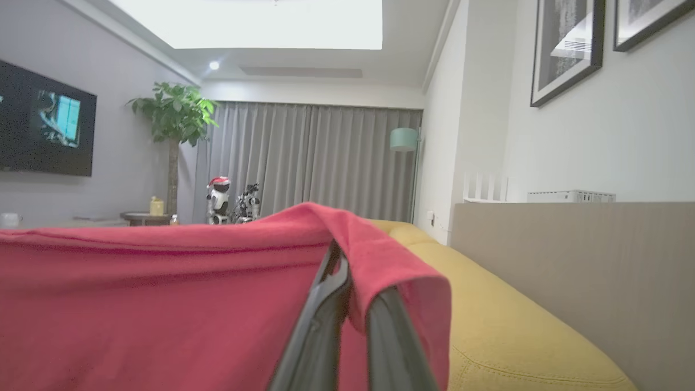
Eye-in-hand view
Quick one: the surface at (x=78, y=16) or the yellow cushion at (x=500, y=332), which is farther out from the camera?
The surface at (x=78, y=16)
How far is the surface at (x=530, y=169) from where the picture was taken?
1.30 m
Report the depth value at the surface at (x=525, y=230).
0.79 m
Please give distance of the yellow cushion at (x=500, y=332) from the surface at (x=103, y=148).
3.37 m
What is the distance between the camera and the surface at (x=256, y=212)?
3.33 m
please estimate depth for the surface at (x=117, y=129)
2.73 m
